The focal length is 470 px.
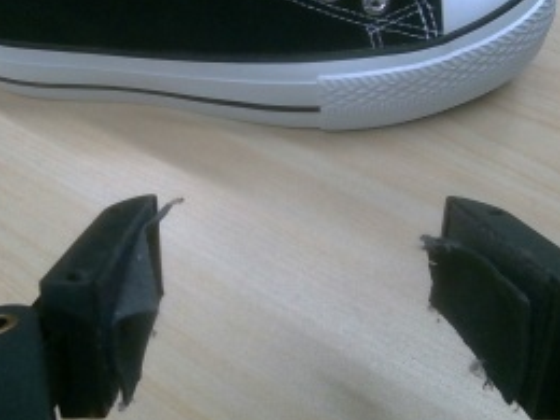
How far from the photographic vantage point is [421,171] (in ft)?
0.625

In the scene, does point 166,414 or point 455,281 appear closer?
point 455,281

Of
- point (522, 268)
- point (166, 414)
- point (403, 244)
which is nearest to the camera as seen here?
point (522, 268)

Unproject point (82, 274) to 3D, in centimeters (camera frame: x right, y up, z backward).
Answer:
(-2.9, -0.9, -6.7)

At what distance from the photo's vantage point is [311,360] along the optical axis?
0.152 meters

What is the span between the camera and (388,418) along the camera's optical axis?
0.472 feet

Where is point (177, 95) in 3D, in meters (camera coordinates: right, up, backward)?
(-0.044, 0.049, -0.198)

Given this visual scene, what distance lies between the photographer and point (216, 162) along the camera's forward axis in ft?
0.630

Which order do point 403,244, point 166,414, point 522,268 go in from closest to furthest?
1. point 522,268
2. point 166,414
3. point 403,244

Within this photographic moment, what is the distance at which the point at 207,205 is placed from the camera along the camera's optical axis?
18.2cm

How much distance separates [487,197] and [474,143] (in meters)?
0.026

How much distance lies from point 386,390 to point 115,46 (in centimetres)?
16.0

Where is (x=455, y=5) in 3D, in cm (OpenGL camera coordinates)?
(6.9, 8.1, -18.5)

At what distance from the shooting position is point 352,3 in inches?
6.88

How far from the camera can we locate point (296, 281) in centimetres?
16.6

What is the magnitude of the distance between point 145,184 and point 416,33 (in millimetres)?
122

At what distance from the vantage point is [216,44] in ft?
0.588

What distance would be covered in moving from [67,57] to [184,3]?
5.6 centimetres

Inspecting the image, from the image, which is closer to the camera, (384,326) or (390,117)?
(384,326)

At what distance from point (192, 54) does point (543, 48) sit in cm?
16.7

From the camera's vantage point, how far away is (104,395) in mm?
69

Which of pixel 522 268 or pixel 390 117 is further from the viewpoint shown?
pixel 390 117

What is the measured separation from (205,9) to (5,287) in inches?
4.95
